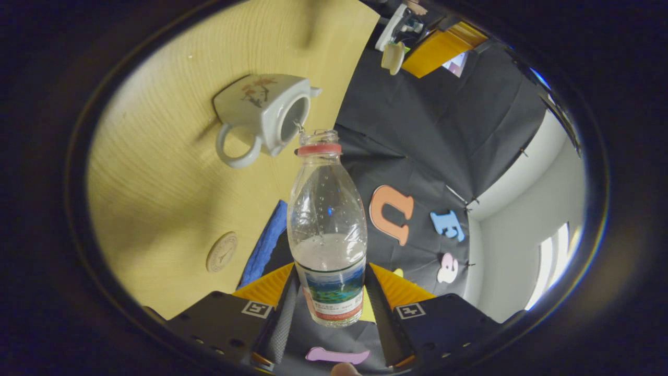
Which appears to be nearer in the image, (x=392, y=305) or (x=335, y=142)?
(x=392, y=305)

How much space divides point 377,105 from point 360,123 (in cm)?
19.3

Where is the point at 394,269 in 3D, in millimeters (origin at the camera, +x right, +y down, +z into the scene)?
(283, 423, 694)

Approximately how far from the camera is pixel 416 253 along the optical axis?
80.0 cm

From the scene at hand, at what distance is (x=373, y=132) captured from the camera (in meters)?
1.02

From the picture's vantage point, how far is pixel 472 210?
4.616ft

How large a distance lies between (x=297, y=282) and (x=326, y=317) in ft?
0.17

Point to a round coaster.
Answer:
(222, 252)

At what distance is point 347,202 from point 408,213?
94.1cm

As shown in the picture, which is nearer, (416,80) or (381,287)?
(381,287)

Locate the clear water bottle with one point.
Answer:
[327,219]

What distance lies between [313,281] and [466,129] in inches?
55.76

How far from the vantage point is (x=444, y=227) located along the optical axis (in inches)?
40.12

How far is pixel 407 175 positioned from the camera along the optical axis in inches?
43.29

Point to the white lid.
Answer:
(392, 56)

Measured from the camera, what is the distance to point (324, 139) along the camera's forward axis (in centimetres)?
10.4

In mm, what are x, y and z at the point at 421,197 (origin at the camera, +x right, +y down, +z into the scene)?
(604, 38, 1062)

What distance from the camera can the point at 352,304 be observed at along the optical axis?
0.362ft

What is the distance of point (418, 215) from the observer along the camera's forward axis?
95.9cm

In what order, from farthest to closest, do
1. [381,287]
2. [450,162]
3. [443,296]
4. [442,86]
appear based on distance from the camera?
[450,162] → [442,86] → [381,287] → [443,296]
